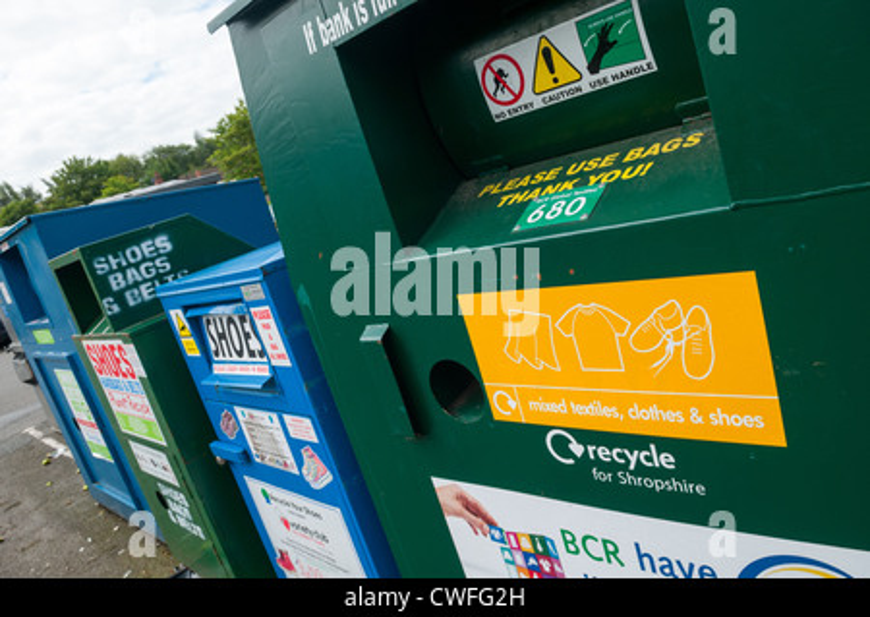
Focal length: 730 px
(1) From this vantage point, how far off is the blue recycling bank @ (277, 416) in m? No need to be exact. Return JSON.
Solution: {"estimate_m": 2.5}
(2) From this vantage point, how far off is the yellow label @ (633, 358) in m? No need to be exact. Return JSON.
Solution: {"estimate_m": 1.5}
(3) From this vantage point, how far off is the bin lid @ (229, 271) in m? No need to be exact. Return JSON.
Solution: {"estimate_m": 2.5}
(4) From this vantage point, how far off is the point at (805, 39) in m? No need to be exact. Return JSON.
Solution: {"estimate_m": 1.2}
